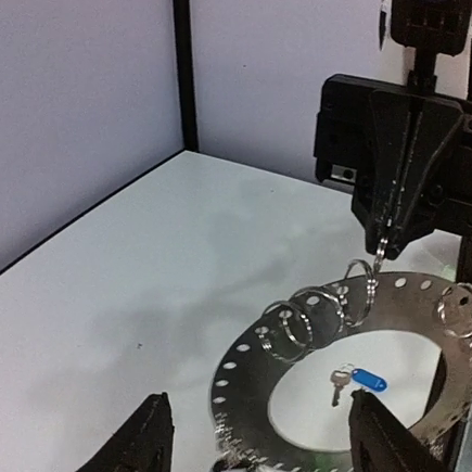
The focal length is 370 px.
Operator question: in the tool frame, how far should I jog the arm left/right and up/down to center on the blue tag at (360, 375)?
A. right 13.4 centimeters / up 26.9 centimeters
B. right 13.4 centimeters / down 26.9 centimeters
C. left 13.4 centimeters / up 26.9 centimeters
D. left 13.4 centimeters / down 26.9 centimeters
B
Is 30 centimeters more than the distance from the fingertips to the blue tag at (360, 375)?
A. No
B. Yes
A
